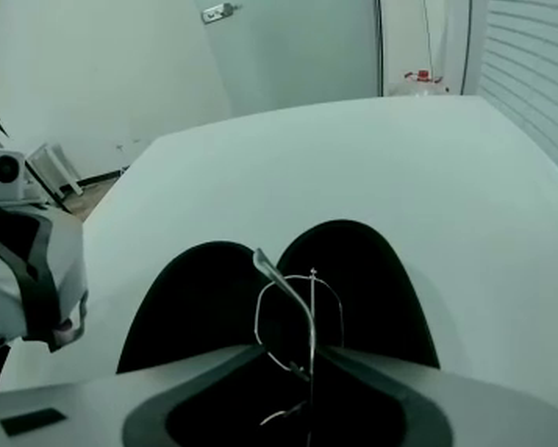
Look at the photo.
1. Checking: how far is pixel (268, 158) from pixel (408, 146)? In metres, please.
0.157
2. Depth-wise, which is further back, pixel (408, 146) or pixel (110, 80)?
pixel (110, 80)
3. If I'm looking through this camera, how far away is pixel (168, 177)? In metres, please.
0.303
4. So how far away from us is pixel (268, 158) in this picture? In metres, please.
0.270
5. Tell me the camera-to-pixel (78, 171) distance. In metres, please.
2.092
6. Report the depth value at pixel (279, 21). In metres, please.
0.958
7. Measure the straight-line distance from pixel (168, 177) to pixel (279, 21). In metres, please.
1.143
